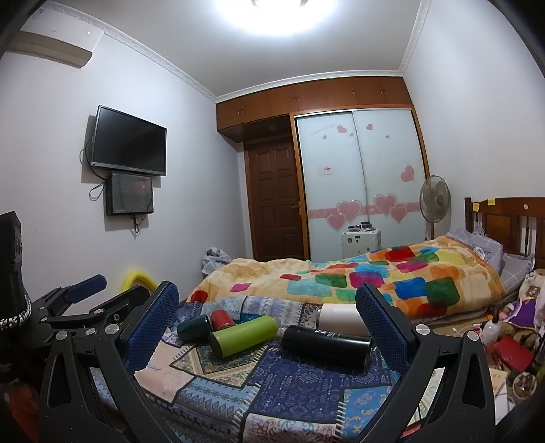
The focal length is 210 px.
Tell me if the spot at pixel <125, 343> is nearer to the camera than 5 inches. Return a boolean.
True
Which has more distance from the camera: the spot at pixel <168, 73> or the spot at pixel <319, 400>?
The spot at pixel <168, 73>.
What is the distance between the camera and the spot at pixel <246, 202>?
126.6 inches.
Estimate the real-world distance between the spot at pixel <125, 343> and the spot at pixel <246, 202>.
125.7 inches.
Which one is closer up, the spot at pixel <104, 250> or the spot at pixel <409, 90>?
The spot at pixel <104, 250>.
Give the depth of the spot at pixel <116, 260> relative to the camera.
45.4 inches.
